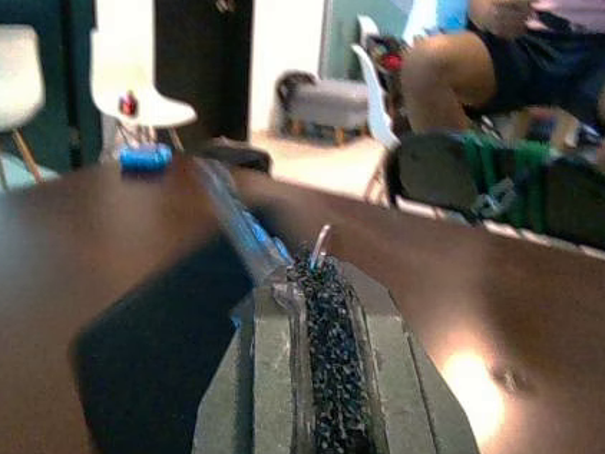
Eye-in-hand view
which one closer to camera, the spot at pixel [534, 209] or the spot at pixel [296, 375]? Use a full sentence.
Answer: From the camera's viewpoint, the closer of the spot at pixel [534, 209] and the spot at pixel [296, 375] is the spot at pixel [296, 375].
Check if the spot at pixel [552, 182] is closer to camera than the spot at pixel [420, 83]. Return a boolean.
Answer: true
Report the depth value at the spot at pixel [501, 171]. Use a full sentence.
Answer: The camera's distance to the spot at pixel [501, 171] comes out to 34.2 inches.
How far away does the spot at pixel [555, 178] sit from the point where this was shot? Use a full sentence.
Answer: From the look of it, the spot at pixel [555, 178] is 32.8 inches from the camera.
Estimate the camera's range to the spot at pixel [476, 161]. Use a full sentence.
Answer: The camera's distance to the spot at pixel [476, 161] comes out to 34.7 inches.
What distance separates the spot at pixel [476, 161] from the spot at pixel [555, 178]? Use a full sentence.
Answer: The Euclidean distance from the spot at pixel [476, 161] to the spot at pixel [555, 178] measures 4.3 inches.
